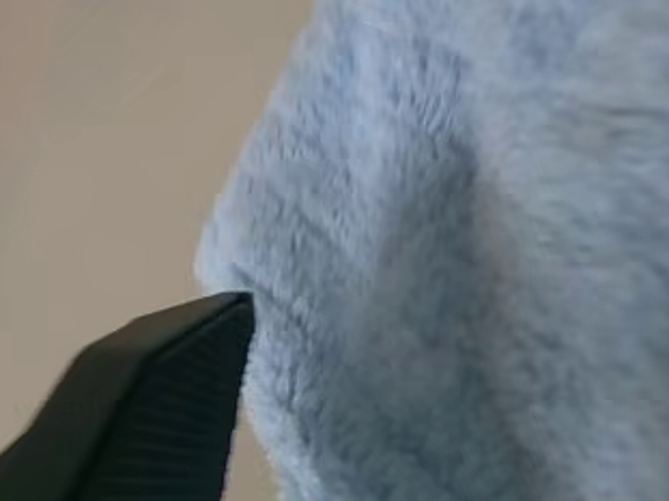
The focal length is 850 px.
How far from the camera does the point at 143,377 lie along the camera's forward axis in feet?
0.250

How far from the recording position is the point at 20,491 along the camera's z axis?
6.9 cm

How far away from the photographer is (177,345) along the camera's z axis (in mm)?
85

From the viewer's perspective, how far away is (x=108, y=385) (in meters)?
0.078

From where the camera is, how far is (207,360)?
90mm
